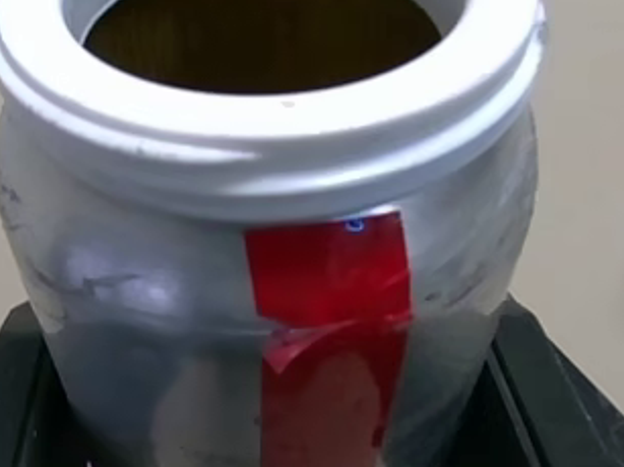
Prompt: From the camera's point of view, is the open bottle at pixel <265, 258> more than 4.6in away? Reply YES or NO.
Response: NO.

Prompt: Which is the more faraway one, the spot at pixel <31, 394> or the spot at pixel <234, 153>?
Response: The spot at pixel <31, 394>.

Prompt: From where the camera stands, is the spot at pixel <181, 65> or the spot at pixel <173, 350> closer?
Response: The spot at pixel <173, 350>.

Prompt: Relative to the spot at pixel <240, 305>, how far back does the spot at pixel <155, 57> sit? (in inches)
Response: Roughly 1.1in.

Prompt: Let me check the distance from the spot at pixel <173, 350> to the open bottle at pixel <265, 258>. (in inches)
Response: Roughly 0.5in.

